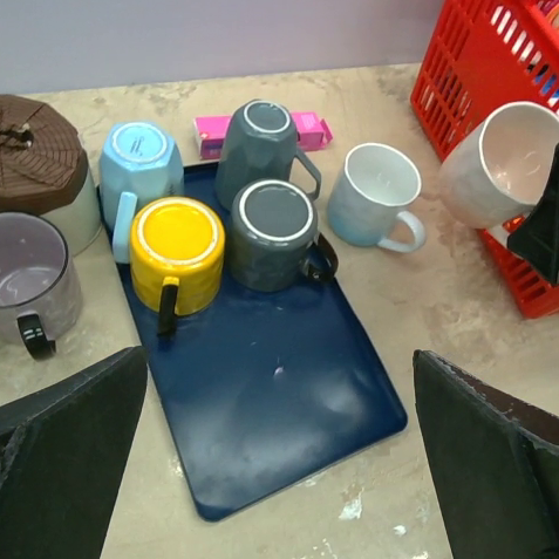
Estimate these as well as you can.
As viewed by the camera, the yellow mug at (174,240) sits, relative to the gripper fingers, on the left.
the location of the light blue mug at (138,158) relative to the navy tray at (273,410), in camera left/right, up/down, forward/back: 12cm left, 23cm up and 3cm back
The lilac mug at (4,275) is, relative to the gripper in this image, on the left.
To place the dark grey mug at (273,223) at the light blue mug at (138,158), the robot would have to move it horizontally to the left in the image.
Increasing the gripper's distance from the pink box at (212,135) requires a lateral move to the right.
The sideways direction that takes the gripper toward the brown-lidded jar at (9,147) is left.
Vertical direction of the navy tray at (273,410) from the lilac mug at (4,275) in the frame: down
